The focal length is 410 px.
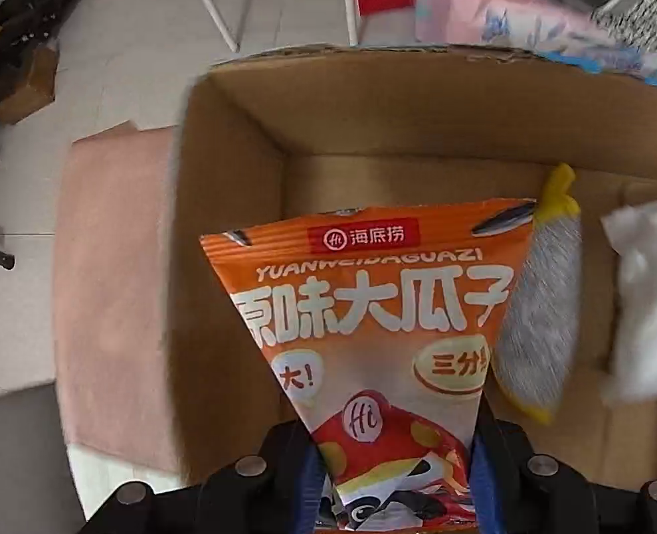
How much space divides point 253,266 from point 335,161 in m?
0.152

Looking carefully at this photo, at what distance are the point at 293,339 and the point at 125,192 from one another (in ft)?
0.752

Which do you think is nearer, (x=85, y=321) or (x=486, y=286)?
(x=486, y=286)

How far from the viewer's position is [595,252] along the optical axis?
196 millimetres

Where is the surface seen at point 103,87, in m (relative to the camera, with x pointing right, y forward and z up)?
(-0.752, 1.093, 0.577)

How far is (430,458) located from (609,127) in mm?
157

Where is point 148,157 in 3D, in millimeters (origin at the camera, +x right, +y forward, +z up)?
(-125, 253, 74)

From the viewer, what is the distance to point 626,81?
0.104 meters

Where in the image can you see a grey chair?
[5,501]

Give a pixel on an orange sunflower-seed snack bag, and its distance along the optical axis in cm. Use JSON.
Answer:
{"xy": [371, 322], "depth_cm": 8.0}

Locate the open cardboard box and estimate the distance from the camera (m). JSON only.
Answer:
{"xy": [231, 176], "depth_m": 0.156}

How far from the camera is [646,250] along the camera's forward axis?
16.1 centimetres

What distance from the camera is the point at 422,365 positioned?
7.9 cm

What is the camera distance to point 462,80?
12.6 centimetres

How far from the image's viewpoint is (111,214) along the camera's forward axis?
258 mm

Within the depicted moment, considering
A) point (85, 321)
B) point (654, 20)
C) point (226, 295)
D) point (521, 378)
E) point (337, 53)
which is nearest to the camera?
point (337, 53)

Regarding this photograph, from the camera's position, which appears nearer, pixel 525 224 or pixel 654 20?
pixel 525 224

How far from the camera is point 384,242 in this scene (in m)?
0.078

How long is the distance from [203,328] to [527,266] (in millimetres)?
144

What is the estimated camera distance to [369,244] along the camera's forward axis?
0.257ft

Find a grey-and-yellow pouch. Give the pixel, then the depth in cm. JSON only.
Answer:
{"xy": [543, 322], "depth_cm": 17.6}
